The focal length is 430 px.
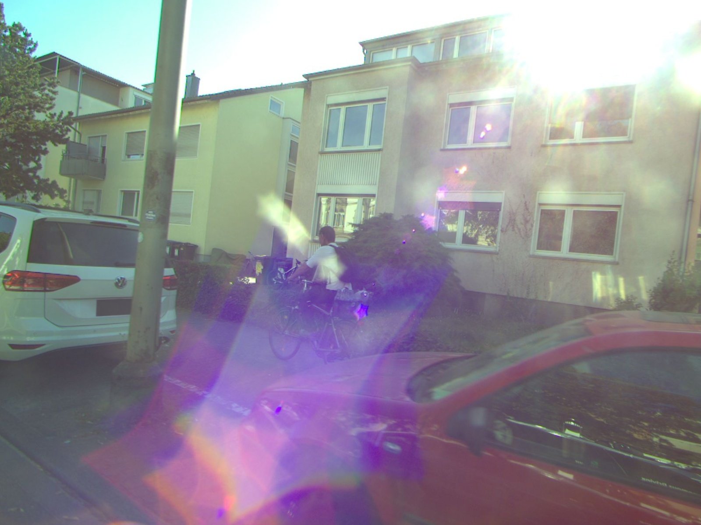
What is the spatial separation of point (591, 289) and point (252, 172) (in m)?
17.1

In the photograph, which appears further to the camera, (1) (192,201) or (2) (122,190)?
(2) (122,190)

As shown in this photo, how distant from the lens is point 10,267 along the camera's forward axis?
4037 millimetres

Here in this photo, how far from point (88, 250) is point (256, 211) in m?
18.5

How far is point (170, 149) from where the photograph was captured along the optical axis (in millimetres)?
3698

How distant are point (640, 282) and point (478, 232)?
8.42m

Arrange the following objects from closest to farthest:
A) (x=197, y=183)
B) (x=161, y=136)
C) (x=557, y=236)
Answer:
(x=161, y=136)
(x=557, y=236)
(x=197, y=183)

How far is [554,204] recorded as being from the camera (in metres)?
12.0

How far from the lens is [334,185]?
15.3 metres

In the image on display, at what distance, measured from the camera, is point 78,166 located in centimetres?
2582

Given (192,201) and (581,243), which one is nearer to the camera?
(581,243)

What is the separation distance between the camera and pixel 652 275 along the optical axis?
34.5 feet

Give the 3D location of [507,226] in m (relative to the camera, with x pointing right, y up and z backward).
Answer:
(4.70, 1.03, -12.69)

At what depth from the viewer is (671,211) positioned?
10.3 meters

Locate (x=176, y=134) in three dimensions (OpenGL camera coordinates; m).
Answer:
(-1.44, 1.02, -3.73)

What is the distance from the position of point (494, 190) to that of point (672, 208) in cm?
460

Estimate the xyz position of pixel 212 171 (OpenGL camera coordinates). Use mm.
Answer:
(-6409, 4092, -20844)

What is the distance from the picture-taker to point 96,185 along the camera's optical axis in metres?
27.0

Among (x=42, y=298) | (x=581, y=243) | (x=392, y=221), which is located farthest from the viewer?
(x=581, y=243)

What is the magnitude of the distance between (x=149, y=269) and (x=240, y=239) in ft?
63.5

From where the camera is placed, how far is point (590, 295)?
1129cm

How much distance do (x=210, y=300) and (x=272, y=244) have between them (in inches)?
615
